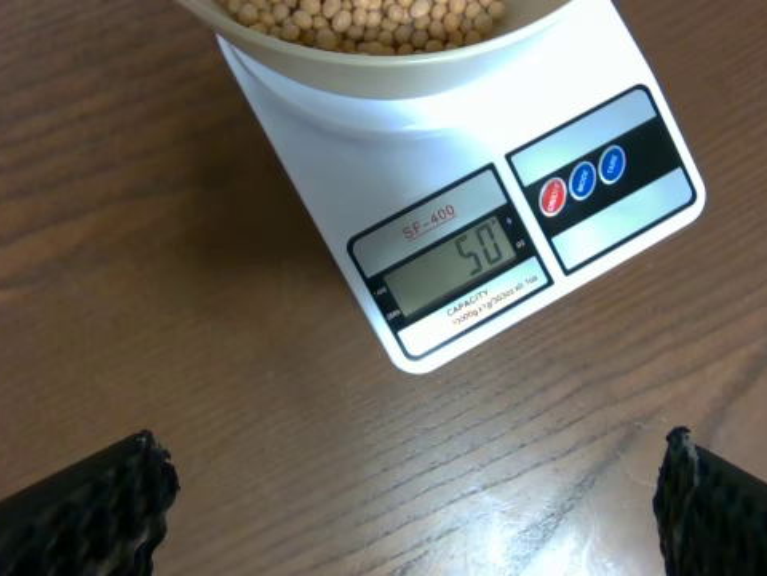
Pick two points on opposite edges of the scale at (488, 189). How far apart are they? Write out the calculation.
Physical span ~ 15.2 cm
Edge pixels: (311, 213), (629, 38)
Apparent span = sqrt((629 - 311)**2 + (213 - 38)**2) = 363 px
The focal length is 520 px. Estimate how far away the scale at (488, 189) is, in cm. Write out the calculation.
Distance = focal length * physical span / apparent span = 520 * 15.2 / 363 = 21.8 cm
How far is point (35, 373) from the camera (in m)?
0.21
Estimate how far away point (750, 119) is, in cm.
23.3
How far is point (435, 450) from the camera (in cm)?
21.9
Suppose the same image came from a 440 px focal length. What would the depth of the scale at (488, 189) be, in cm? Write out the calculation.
Distance = focal length * physical span / apparent span = 440 * 15.2 / 363 = 18.4 cm
